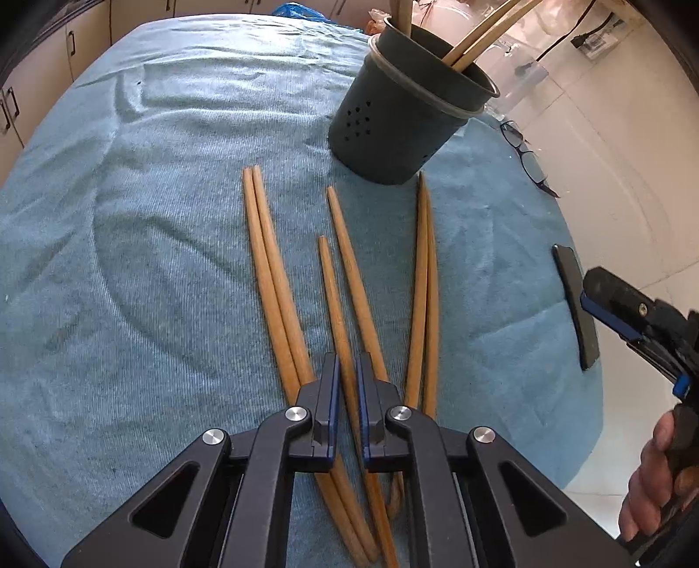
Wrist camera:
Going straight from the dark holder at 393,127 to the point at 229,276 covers 4.7 in.
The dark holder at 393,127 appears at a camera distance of 5.2 in.
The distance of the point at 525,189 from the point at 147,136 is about 16.2 in.
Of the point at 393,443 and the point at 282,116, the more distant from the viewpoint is the point at 282,116.
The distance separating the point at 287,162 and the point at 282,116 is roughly 2.0 in.
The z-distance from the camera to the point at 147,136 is 4.8 in.
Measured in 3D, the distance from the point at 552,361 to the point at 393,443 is 8.8 in.
